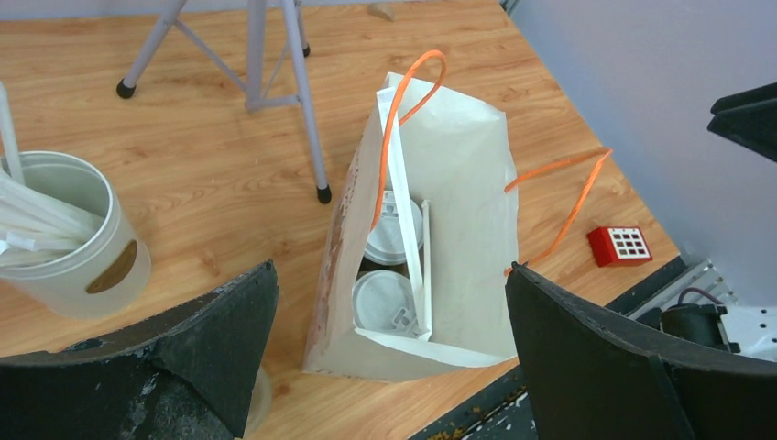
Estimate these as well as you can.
The forward distance from the fingertips along the approach axis to the paper bag at (460, 169) is 0.221 m.
The round white lid at (384, 251) lies roughly 0.286 m from the fingertips.
Distance from the claw tips to the tripod at (257, 101) is estimated at 0.445 m.
The sideways correction needed to align the end effector with the paper bag at (460, 169) is 0.067 m to the right.
